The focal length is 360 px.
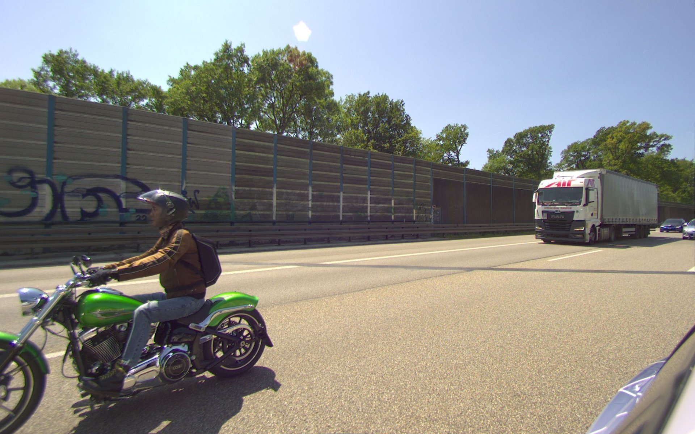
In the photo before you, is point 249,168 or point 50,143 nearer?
point 50,143

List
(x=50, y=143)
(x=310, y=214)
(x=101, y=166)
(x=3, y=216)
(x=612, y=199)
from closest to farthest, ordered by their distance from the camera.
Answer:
(x=3, y=216)
(x=50, y=143)
(x=101, y=166)
(x=310, y=214)
(x=612, y=199)

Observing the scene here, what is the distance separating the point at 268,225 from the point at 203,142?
4356mm

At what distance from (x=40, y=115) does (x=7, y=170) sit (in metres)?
1.88

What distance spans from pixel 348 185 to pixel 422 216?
6.51 metres

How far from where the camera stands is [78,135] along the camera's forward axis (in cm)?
1191

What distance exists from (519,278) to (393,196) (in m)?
13.4

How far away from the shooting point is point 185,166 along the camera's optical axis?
1405 centimetres

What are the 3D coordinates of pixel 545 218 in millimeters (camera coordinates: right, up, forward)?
(11083, -330, 19663)

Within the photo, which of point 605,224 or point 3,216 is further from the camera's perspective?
point 605,224

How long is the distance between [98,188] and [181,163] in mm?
2861

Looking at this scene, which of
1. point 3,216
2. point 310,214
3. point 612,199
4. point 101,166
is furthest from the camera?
point 612,199

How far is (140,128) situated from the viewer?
13112 millimetres

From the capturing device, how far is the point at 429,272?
9267mm

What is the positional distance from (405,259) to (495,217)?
20311mm

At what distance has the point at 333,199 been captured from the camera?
18.7m

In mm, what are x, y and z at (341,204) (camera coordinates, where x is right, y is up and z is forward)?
(-57, 440, 19042)

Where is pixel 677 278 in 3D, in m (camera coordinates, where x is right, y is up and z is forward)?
(8.19, -1.54, 8.80)

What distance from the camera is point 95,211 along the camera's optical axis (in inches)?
478

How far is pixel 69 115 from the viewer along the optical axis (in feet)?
38.5

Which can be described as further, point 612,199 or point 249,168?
point 612,199

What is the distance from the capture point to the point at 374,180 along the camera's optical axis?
67.8 feet

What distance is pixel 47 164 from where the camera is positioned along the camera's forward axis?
11351mm
